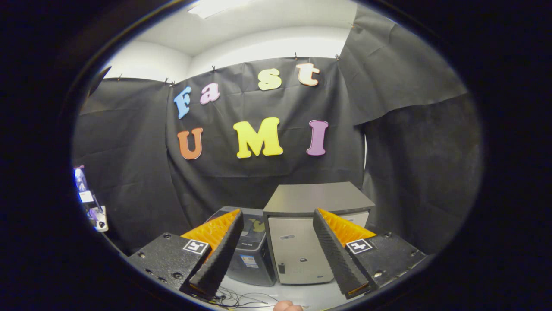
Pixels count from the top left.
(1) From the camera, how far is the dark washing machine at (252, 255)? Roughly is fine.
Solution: 18 inches
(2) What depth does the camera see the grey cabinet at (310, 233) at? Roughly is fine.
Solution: 13 inches
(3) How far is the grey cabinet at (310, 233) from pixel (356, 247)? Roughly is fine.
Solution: 12 inches
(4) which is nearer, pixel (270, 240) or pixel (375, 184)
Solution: Pixel (270, 240)
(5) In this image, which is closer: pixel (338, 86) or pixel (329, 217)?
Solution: Pixel (329, 217)
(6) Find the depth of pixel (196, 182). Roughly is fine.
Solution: 40 inches
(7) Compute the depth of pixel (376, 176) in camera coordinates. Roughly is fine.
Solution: 29 inches
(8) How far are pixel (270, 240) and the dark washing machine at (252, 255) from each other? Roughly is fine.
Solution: 10 inches
